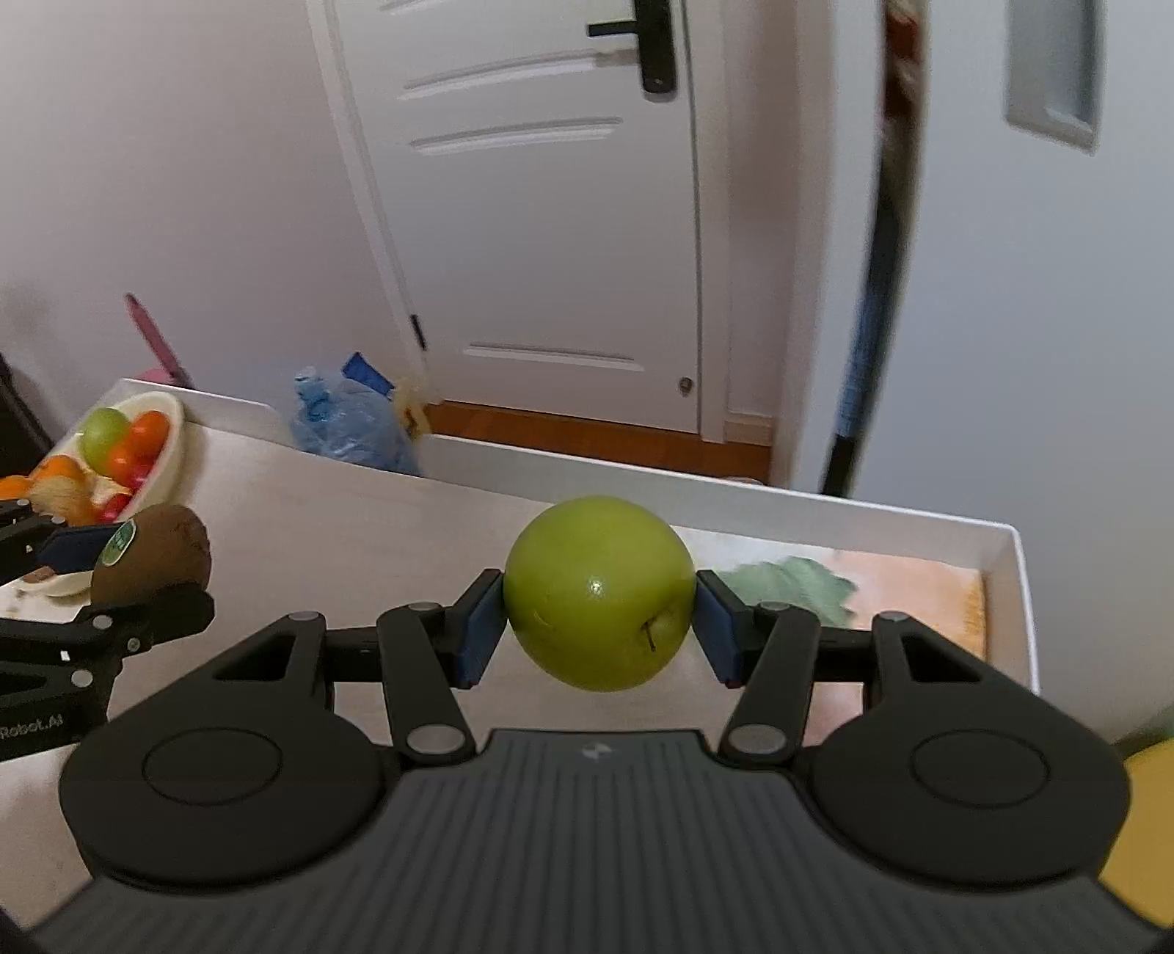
Dragging both straight at the camera, does the tomato at pixel x=148, y=428 reach it after the apple at pixel x=601, y=584?
[a] yes
[b] no
-> [a] yes
Facing the camera, which way do I nudge the tomato at pixel x=148, y=428 so it gets nearer the apple at pixel x=601, y=584, my right or left?
[a] left
[b] right
-> [a] left
If the tomato at pixel x=148, y=428 were nudged toward the picture's centre line, which way would it travel, right or left?
[a] right
[b] left
-> [a] right
Ranked by vertical place in the image, with rank 1 nearest the top edge, which of the tomato at pixel x=148, y=428 or the apple at pixel x=601, y=584 has the higher-numbered rank?
[a] the tomato
[b] the apple
-> [b] the apple
